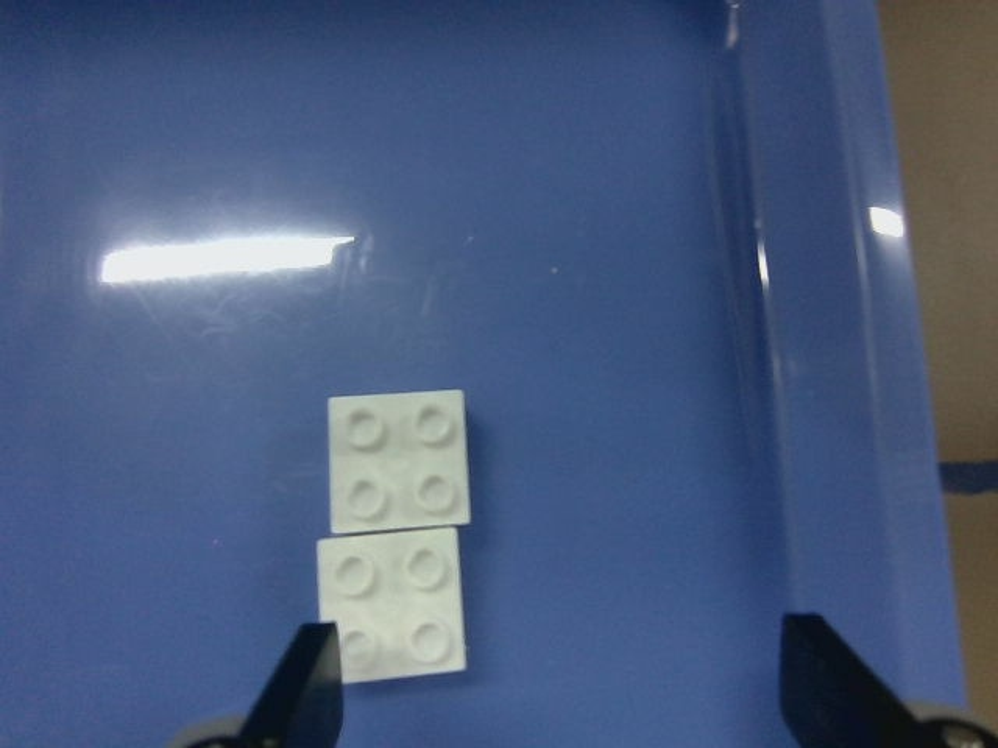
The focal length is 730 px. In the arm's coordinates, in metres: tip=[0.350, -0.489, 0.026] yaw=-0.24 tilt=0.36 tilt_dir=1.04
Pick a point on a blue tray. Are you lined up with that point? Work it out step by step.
Blue tray: pixel (810, 312)
Spot straight below the gripper: (539, 623)
Gap right in the picture ≈ 0.071 m
Gap up in the picture ≈ 0.078 m
Picture right, in the arm's axes = (cos(yaw), sin(yaw)) = (cos(-0.24), sin(-0.24)) = (0.971, -0.238)
Picture up, in the arm's axes = (-sin(yaw), cos(yaw)) = (0.238, 0.971)
Move = gap right · picture right + gap up · picture up = 0.071 · (0.971, -0.238) + 0.078 · (0.238, 0.971) = (0.088, 0.059) m
New position = tip + move = (0.350, -0.489) + (0.088, 0.059) = (0.438, -0.430) m
Distance to move = √(0.088² + 0.059²) = 0.106 m
Lined up (within 0.02 m)? 0.106 ≥ 0.02, so no
